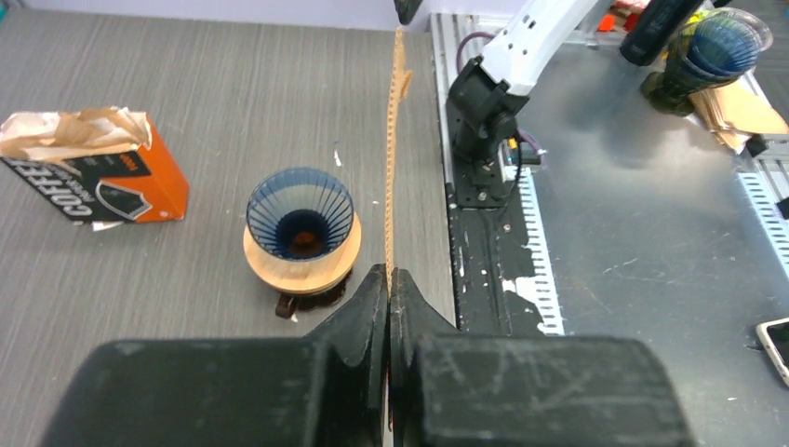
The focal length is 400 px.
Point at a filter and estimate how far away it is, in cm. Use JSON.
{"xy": [300, 207], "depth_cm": 41.7}
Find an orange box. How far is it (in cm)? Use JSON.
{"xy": [91, 157], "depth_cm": 39.7}
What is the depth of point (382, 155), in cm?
58.9
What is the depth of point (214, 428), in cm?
3.0
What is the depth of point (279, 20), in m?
0.703
